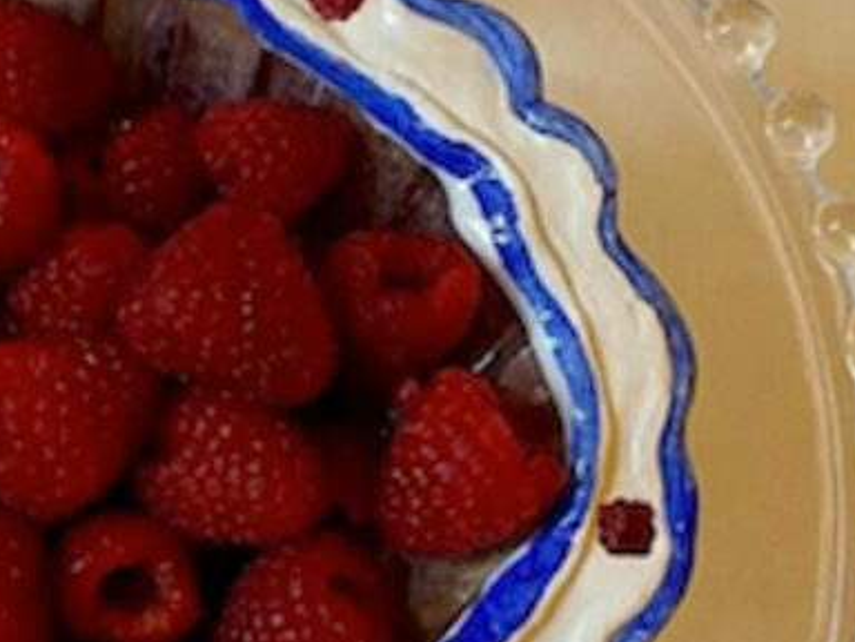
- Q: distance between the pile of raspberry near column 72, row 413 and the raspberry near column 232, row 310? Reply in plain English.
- The 3D distance between the pile of raspberry near column 72, row 413 and the raspberry near column 232, row 310 comes to 2.1 cm.
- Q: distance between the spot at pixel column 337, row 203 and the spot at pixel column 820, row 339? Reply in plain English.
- The 3D distance between the spot at pixel column 337, row 203 and the spot at pixel column 820, row 339 comes to 7.5 cm.
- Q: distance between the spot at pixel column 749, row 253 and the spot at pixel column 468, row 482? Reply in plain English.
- The 3D distance between the spot at pixel column 749, row 253 and the spot at pixel column 468, row 482 comes to 8.1 cm.
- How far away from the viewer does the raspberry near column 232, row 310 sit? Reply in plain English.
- The raspberry near column 232, row 310 lies at roughly 41.3 cm from the camera.
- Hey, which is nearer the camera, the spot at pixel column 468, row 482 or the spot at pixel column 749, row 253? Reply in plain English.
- Looking at the spot at pixel column 468, row 482 and the spot at pixel column 749, row 253, the camera sits closer to the spot at pixel column 468, row 482.
